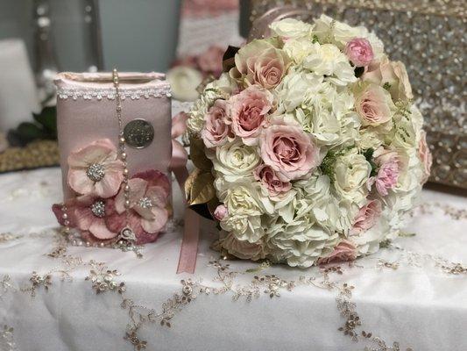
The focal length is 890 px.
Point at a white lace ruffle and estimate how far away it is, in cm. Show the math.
Location: (111, 93)
Edges: (57, 93), (170, 92)
Size in the image = √((170 − 57)² + (93 − 92)²) = 113 px
True size ≈ 12.3 cm
Distance = focal length × true size / size in the image = 890 × 12.3 / 113 = 96.9 cm
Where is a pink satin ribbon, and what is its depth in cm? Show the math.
Location: (180, 179)
Edges: (177, 116), (191, 272)
Size in the image = √((191 − 177)² + (272 − 116)²) = 157 px
True size ≈ 17.9 cm
Distance = focal length × true size / size in the image = 890 × 17.9 / 157 = 101.5 cm
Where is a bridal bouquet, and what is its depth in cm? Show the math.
Location: (307, 146)
Edges: (251, 258), (366, 30)
Size in the image = √((366 − 251)² + (258 − 30)²) = 255 px
True size ≈ 26.5 cm
Distance = focal length × true size / size in the image = 890 × 26.5 / 255 = 92.5 cm
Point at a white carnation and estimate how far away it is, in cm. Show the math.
Location: (329, 64)
Edges: (310, 52), (357, 80)
Size in the image = √((357 − 310)² + (80 − 52)²) = 55 px
True size ≈ 5.6 cm
Distance = focal length × true size / size in the image = 890 × 5.6 / 55 = 90.6 cm
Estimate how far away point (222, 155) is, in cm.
91.4
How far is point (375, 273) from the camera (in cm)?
95.5
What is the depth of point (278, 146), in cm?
89.8
